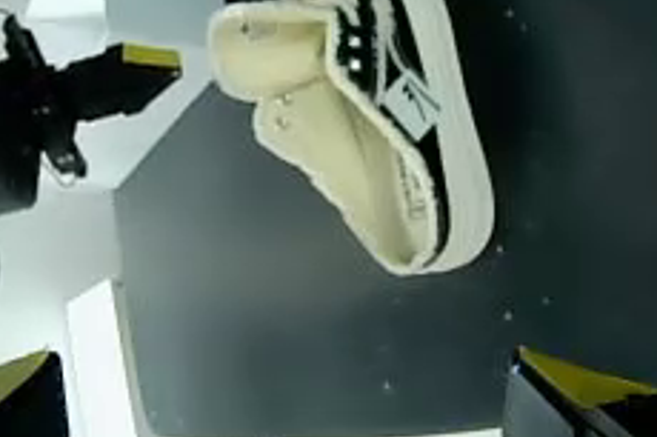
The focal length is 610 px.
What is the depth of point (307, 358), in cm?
50.0
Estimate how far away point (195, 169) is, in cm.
67.8
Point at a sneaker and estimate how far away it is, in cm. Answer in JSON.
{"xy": [347, 67], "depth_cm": 33.4}
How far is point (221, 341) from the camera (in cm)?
62.1
